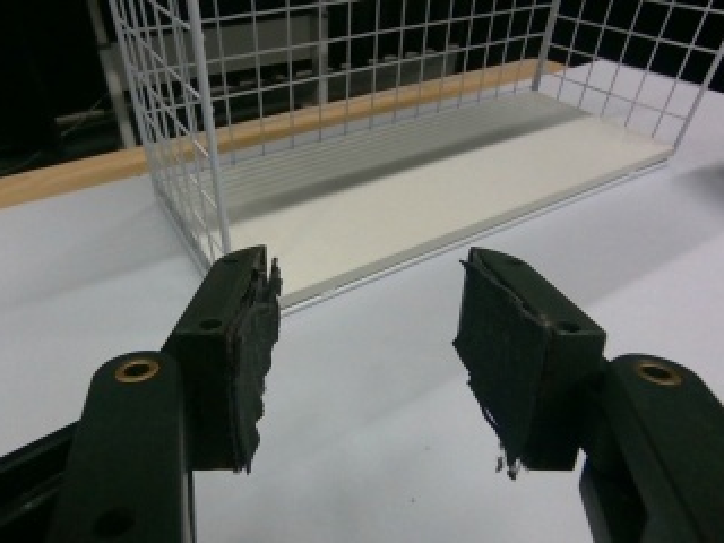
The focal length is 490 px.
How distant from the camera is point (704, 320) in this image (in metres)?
0.292

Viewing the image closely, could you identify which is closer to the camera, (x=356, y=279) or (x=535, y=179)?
(x=356, y=279)

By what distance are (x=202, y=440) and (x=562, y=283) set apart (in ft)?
0.904

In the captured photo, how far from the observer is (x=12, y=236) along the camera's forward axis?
12.53 inches

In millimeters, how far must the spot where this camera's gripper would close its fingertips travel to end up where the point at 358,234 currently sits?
205

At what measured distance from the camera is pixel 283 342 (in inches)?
10.21

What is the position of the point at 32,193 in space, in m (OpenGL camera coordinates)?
(-0.272, 0.065, -0.383)

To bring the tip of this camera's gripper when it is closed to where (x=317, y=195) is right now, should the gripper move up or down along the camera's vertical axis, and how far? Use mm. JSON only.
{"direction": "up", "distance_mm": 56}

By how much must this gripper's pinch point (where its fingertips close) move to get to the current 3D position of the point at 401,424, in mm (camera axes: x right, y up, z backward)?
(17, -68, -115)

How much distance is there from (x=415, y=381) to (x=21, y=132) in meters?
1.769

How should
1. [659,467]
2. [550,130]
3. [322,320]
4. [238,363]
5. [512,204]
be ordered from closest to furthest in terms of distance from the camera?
[659,467]
[238,363]
[322,320]
[512,204]
[550,130]

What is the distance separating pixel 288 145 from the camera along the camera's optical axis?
0.413 m

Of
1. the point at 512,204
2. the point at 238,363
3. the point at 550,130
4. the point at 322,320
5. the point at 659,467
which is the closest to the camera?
the point at 659,467

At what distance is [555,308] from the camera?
84mm

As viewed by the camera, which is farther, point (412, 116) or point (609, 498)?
point (412, 116)

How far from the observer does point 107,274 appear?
11.56 inches

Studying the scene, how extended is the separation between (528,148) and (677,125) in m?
0.190

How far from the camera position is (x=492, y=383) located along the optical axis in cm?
9.6

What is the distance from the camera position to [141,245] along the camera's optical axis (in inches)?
12.51

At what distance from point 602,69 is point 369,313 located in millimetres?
526

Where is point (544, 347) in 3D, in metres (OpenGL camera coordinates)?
(0.028, -0.012, -0.078)

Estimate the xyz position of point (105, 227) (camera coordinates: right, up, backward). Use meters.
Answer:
(-0.181, 0.031, -0.332)

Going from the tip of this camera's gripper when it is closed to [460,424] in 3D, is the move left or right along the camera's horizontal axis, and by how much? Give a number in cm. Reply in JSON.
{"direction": "right", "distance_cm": 4.4}

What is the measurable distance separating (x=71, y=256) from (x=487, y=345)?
0.298 m

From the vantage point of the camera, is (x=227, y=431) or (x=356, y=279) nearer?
(x=227, y=431)

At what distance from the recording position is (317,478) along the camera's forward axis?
20.4 centimetres

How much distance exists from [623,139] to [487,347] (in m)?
0.415
